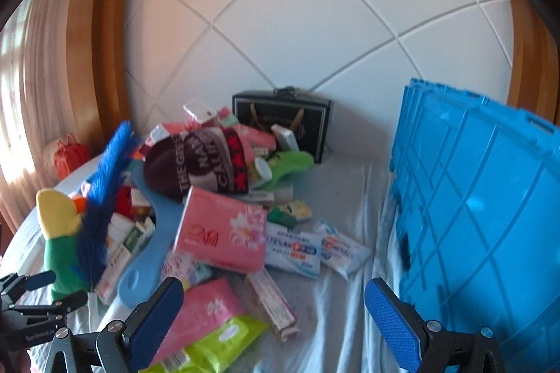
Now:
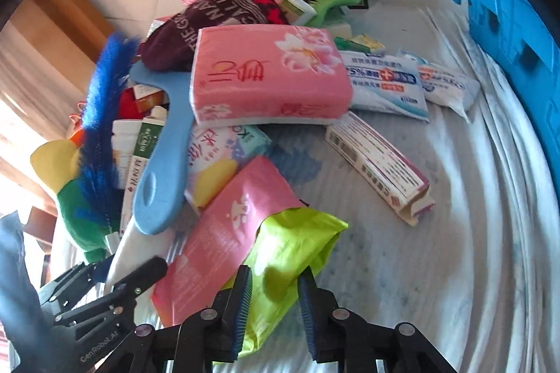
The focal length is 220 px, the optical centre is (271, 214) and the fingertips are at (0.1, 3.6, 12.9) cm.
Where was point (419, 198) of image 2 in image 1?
[289, 327]
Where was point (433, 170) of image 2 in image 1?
[309, 312]
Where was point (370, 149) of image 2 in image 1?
[267, 295]
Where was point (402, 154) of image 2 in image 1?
[286, 301]
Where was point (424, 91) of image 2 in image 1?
[321, 258]
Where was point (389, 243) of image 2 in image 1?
[270, 349]
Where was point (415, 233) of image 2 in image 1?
[287, 347]
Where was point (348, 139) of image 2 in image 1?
[256, 286]
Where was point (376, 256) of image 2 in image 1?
[261, 356]
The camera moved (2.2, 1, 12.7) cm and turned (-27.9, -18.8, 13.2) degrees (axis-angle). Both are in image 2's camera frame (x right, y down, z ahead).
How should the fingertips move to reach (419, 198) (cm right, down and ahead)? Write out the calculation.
Same point in image 1: (289, 327)
Lens distortion: too large to triangulate
Estimated depth ≈ 13.6 cm
Right of the camera ≈ 10.9 cm
Down from the camera ≈ -1.2 cm
Offset = (right, down, depth) - fingertips = (10.9, -1.2, 13.6) - (0.1, 3.6, 12.9) = (10.8, -4.8, 0.7) cm
Between the fingers? no
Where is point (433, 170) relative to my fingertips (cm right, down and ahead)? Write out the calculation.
Same point in image 1: (309, 312)
Lens distortion: too large to triangulate
Estimated depth ≈ 14.3 cm
Right of the camera ≈ 13.3 cm
Down from the camera ≈ -3.6 cm
Offset = (right, down, depth) - fingertips = (13.3, -3.6, 14.3) - (0.1, 3.6, 12.9) = (13.2, -7.2, 1.4) cm
Between the fingers? no
